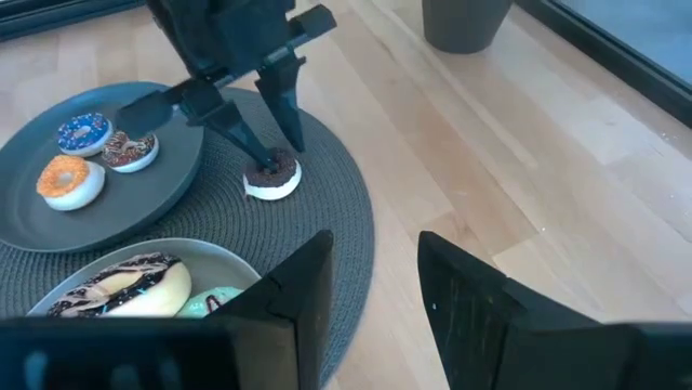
How far forward along the gripper's axis does the dark brown mini seen at (x=270, y=174) sit relative to the gripper's fingertips?
[A] 19.6 centimeters [B] 9.0 centimeters

[A]

Find the left/right offset of the dark brown mini seen at (x=270, y=174) relative to the tips of the gripper.
[A] 7.7 centimeters left [B] 7.7 centimeters right

[A]

